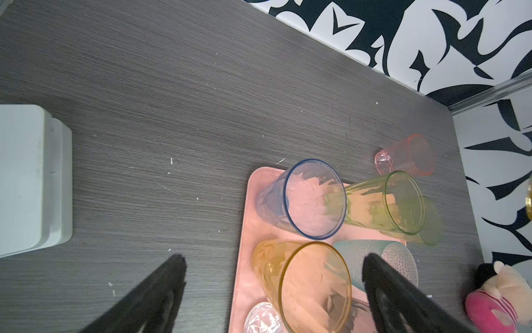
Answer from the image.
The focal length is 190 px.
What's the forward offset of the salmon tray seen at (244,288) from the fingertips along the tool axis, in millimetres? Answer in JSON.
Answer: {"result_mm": 109}
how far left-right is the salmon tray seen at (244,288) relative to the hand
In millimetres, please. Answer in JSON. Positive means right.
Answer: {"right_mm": -41}
